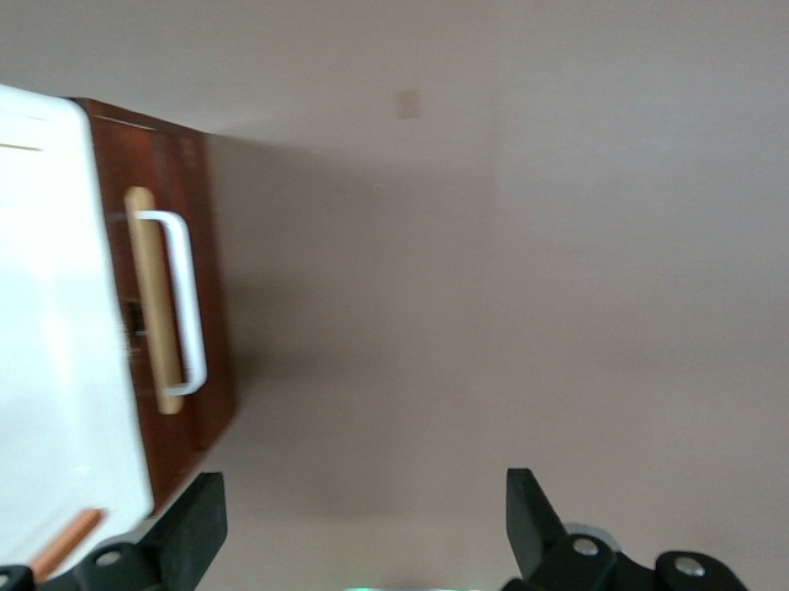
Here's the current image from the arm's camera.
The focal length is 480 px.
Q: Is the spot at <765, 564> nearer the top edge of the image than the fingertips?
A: No.
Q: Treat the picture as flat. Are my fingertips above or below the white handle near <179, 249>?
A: Below.
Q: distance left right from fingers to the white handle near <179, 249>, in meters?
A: 0.178 m to the left.
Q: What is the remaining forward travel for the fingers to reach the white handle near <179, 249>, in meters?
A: 0.269 m.
